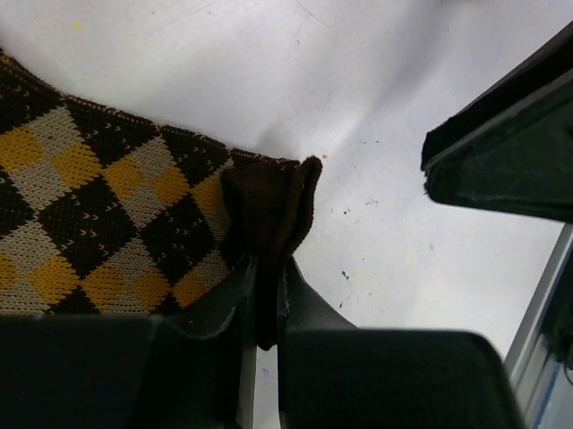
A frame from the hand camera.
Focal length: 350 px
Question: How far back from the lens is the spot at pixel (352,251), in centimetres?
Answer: 18.9cm

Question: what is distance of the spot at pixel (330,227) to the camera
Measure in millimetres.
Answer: 181mm

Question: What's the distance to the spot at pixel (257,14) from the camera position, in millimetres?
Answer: 157mm

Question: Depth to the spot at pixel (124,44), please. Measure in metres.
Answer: 0.128m

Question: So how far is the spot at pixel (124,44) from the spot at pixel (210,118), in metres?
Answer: 0.040m

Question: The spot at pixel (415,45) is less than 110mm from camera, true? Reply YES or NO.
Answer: NO

